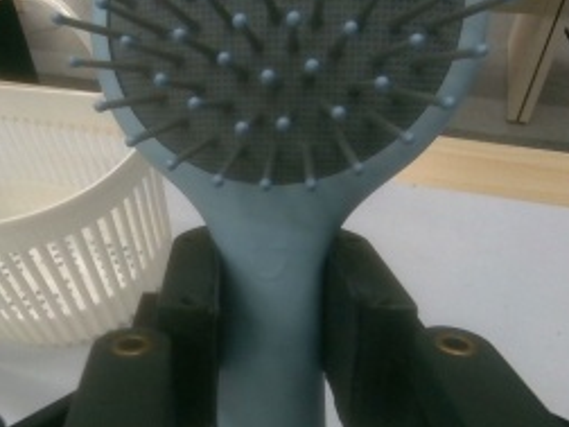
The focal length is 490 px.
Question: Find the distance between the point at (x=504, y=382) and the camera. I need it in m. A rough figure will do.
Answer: About 0.06 meters.

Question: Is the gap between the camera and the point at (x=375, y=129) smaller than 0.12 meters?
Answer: Yes.

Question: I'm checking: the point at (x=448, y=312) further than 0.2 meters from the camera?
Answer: Yes.

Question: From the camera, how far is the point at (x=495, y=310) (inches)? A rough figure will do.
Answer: About 11 inches.

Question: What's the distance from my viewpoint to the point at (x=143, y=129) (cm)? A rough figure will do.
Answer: About 8 centimeters.

